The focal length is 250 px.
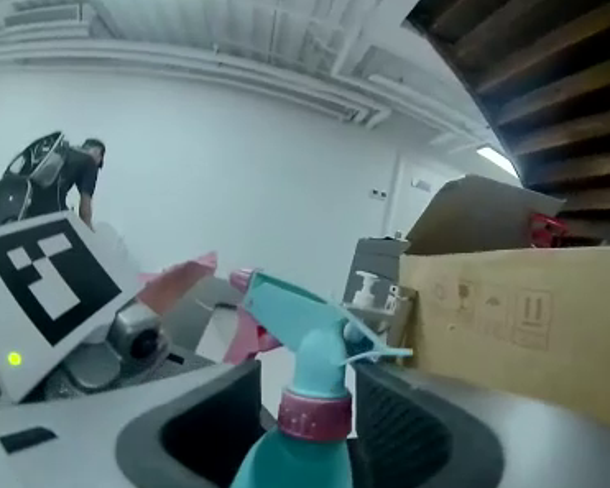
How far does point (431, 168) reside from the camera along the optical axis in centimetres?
286.4

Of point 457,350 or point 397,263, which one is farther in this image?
point 397,263

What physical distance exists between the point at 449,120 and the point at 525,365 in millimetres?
2776

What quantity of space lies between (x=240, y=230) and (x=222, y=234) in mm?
185

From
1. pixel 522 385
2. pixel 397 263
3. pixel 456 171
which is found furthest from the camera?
pixel 456 171

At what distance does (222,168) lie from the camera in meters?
2.385

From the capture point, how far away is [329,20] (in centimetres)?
161.5

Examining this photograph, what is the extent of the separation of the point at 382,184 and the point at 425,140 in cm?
89.8

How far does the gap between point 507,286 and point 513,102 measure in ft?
6.326

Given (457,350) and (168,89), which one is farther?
(168,89)

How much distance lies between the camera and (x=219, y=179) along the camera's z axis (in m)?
2.385

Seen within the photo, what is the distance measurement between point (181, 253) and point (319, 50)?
240.8 centimetres

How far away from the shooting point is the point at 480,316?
0.303 meters

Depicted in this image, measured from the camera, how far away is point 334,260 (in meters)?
2.664

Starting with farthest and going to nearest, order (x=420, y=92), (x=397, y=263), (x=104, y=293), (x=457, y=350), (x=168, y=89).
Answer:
(x=168, y=89) > (x=420, y=92) > (x=397, y=263) > (x=457, y=350) > (x=104, y=293)

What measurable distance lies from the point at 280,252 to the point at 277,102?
5.285ft

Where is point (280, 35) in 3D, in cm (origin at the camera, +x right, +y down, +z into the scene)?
(-23.2, -193.4, 189.3)

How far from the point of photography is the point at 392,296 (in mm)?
489

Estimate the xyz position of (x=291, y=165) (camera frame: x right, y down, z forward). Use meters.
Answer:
(-0.138, -0.827, 2.525)

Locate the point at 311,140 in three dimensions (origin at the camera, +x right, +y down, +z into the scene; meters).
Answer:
(0.070, -1.118, 2.555)

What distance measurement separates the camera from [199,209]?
2.362 meters

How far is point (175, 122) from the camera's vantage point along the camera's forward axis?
2250 millimetres
